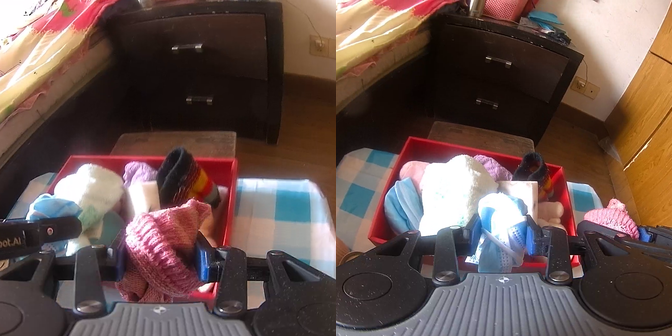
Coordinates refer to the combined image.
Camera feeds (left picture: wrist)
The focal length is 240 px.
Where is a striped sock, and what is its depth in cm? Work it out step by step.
Position in the image: (183, 182)
Endpoints: (156, 177), (210, 178)
Apparent size = sqrt((210 - 156)^2 + (178 - 177)^2) = 54 px
Physical size: about 6.7 cm
Depth = focal length * physical size / apparent size = 240 * 6.7 / 54 = 29.8 cm
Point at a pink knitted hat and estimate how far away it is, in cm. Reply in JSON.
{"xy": [164, 246], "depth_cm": 10.5}
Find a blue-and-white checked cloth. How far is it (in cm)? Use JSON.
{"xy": [283, 211], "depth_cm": 30.8}
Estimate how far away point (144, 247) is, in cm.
10.8
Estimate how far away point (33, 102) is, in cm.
49.3
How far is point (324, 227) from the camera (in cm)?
26.9
